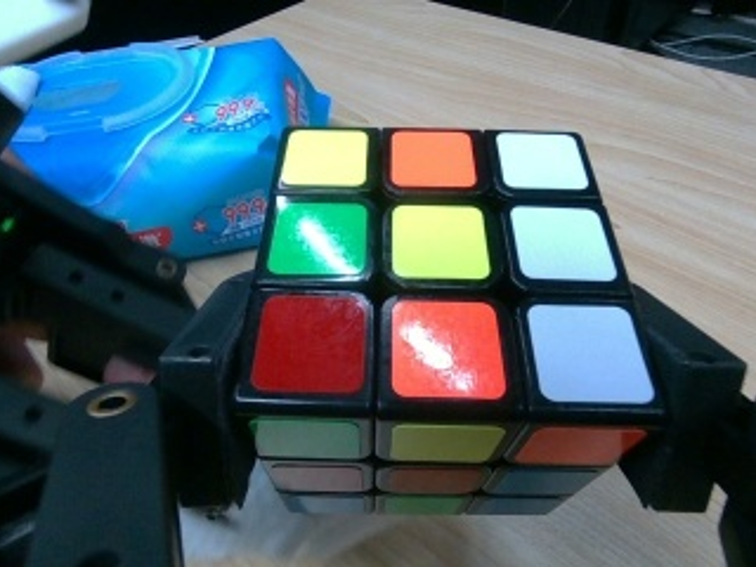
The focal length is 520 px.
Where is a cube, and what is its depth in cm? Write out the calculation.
Position in the image: (440, 242)
Opposite edges: (246, 321), (639, 321)
Apparent size = 639 - 246 = 393 px
True size ~ 5.0 cm
Distance from the camera = focal length * true size / apparent size = 520 * 5.0 / 393 = 6.6 cm
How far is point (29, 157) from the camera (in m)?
0.225
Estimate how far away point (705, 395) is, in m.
0.060
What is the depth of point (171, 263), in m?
0.133
